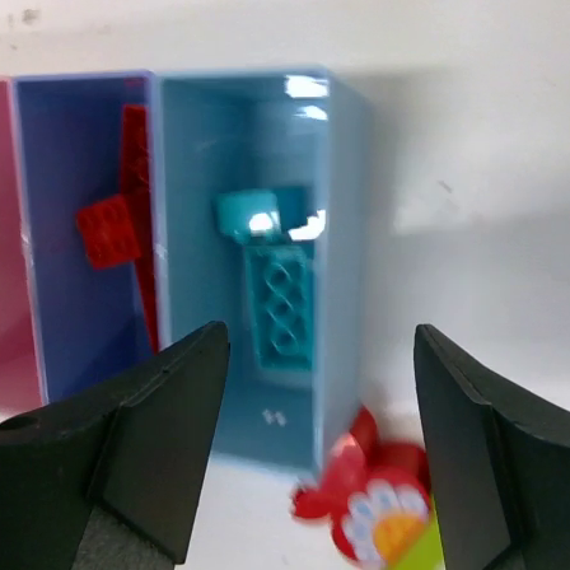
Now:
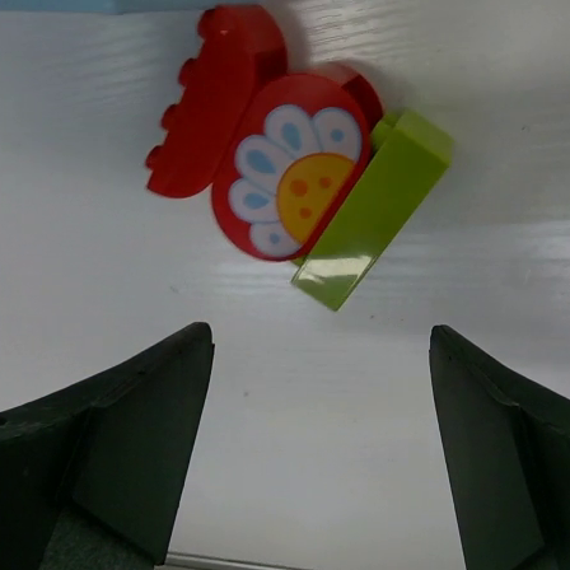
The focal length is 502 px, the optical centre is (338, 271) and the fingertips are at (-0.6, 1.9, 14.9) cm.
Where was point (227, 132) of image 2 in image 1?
[345, 490]
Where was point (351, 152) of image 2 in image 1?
[419, 511]
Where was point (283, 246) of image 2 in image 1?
[375, 561]
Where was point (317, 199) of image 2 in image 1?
[398, 537]
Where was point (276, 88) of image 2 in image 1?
[376, 470]
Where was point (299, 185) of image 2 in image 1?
[387, 528]
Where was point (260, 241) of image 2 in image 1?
[361, 556]
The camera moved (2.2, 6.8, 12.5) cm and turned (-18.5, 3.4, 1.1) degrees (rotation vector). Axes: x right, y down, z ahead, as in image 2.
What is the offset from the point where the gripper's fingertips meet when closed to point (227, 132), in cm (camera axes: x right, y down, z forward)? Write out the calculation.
In image 1: (345, 490)
Lens distortion: small
With the camera's turn undone = (345, 490) rotated by (18.5, -3.4, -1.1) degrees = (318, 316)
Shift in y = 316 - 132 = 184 px
Pixels from centre = 316 - 271 = 45 px
Depth = (focal length · move down - pixels from centre · move ahead) / shift = (502 · 6.8 - 45 · 12.5) / 184 = (3413.6 - 562.5) / 184 = 2851.1 / 184 = 15.5 cm
Right of the camera = (x - centre x) · depth / focal length = (227 - 338) · 15.5 / 502 = -3.4 cm
Down from the camera = (y - centre y) · depth / focal length = (132 - 271) · 15.5 / 502 = -4.3 cm
Offset = (right, down, depth) - fingertips = (-3.4, -4.3, 15.5) - (-0.6, 1.9, 14.9) = (-2.8, -6.2, 0.6) cm
Is that point where the fingertips would close? no
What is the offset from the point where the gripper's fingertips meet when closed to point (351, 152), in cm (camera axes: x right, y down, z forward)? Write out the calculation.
In image 1: (419, 511)
Lens distortion: small
With the camera's turn undone = (419, 511) rotated by (18.5, -3.4, -1.1) degrees = (385, 331)
Shift in y = 331 - 152 = 179 px
Pixels from centre = 331 - 271 = 60 px
Depth = (focal length · move down - pixels from centre · move ahead) / shift = (502 · 6.8 - 60 · 12.5) / 179 = (3413.6 - 750) / 179 = 2663.6 / 179 = 14.9 cm
Right of the camera = (x - centre x) · depth / focal length = (351 - 338) · 14.9 / 502 = 0.4 cm
Down from the camera = (y - centre y) · depth / focal length = (152 - 271) · 14.9 / 502 = -3.5 cm
Offset = (right, down, depth) - fingertips = (0.4, -3.5, 14.9) - (-0.6, 1.9, 14.9) = (1.0, -5.4, 0.0) cm
Is that point where the fingertips would close? no
